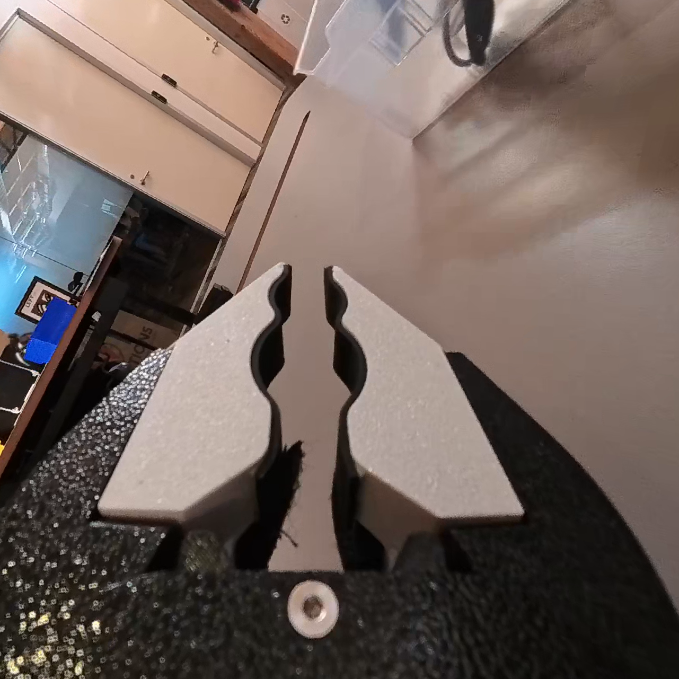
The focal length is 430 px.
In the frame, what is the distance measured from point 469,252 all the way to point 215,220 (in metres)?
4.381

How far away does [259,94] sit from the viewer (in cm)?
469.7

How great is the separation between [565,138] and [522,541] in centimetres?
20.6

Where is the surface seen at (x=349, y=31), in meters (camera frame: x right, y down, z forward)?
(0.006, -0.194, 0.256)

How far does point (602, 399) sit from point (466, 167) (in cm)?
16.7

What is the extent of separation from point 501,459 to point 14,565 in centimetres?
7.4

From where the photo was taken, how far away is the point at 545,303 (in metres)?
0.180

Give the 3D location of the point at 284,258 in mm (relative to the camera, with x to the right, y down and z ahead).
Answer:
(-59, -88, 446)

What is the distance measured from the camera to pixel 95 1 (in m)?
3.703

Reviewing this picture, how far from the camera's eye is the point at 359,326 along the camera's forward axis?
104mm

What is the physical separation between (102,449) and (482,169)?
243mm

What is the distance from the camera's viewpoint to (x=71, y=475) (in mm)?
67

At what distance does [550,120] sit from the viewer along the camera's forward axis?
0.716 feet

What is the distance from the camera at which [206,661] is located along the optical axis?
0.154 feet

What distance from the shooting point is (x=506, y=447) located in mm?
78

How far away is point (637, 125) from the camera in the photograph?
17.9 cm

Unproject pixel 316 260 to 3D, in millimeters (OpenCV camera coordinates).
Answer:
(-22, -73, 380)

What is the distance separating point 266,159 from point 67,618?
76.6 cm
